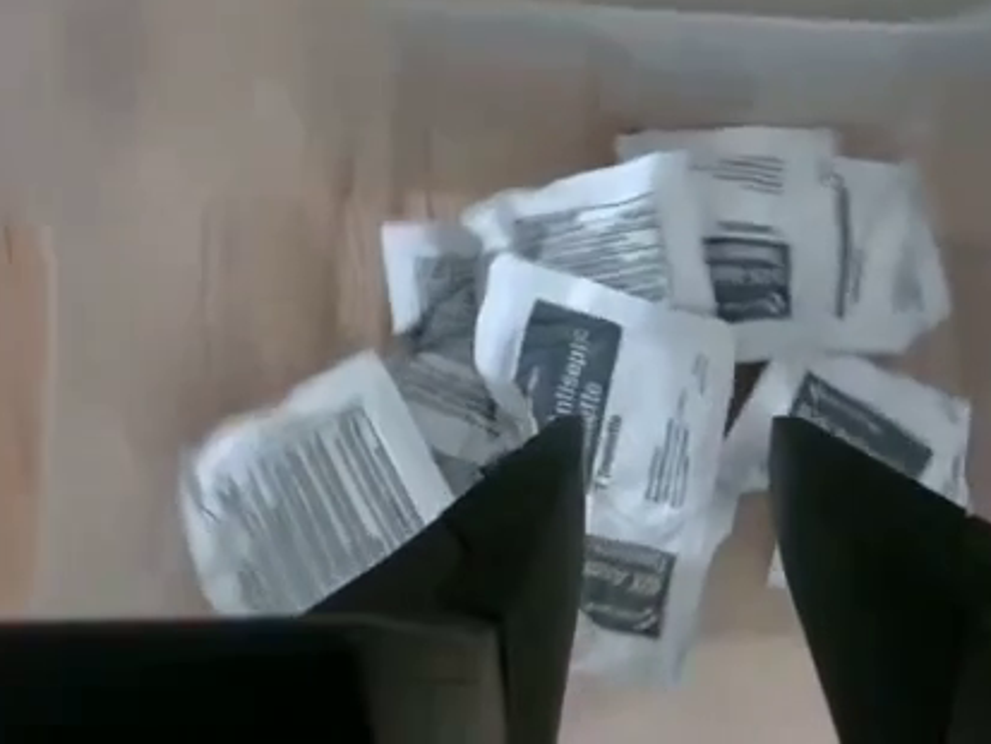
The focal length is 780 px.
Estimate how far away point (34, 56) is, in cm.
16.7
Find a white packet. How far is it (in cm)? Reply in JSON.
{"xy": [617, 361], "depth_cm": 16.6}
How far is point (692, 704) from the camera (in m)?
0.177
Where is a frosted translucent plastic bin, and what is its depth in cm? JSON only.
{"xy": [176, 109], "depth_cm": 17.0}
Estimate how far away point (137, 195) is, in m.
0.167
